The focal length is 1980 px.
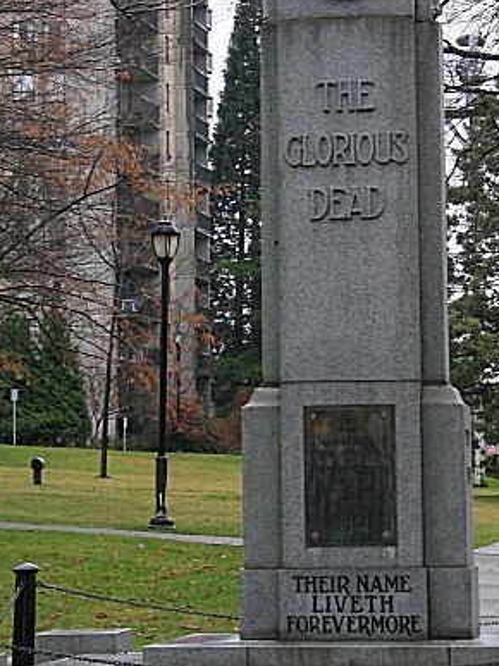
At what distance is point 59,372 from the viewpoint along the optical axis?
236ft

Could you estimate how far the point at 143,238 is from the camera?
5743 cm

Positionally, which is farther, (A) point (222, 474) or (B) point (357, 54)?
(A) point (222, 474)

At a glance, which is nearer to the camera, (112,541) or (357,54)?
(357,54)

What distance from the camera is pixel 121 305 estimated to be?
44.9m

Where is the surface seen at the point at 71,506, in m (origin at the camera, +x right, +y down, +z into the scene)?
(-3.25, 3.17, 36.50)

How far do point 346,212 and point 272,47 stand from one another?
148 cm

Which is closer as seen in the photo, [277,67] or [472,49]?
[277,67]

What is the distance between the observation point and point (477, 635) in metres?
14.9

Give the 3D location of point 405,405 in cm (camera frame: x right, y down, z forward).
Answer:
(116, 54, 1484)

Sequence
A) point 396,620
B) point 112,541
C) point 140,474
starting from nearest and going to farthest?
point 396,620 → point 112,541 → point 140,474

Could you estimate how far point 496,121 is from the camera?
2555 cm

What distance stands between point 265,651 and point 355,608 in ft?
2.82

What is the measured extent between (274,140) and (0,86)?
72.3 feet

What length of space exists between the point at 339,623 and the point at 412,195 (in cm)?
327

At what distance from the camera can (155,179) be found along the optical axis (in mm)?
45652

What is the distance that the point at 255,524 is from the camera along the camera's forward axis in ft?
49.1

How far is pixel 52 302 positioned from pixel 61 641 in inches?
739

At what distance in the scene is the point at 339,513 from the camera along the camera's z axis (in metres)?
14.8

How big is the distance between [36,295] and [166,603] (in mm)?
13143

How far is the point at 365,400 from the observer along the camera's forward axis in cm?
1494

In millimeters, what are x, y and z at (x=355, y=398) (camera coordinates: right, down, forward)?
(797, 491, 14947)

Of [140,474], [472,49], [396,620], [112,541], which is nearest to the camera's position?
[396,620]
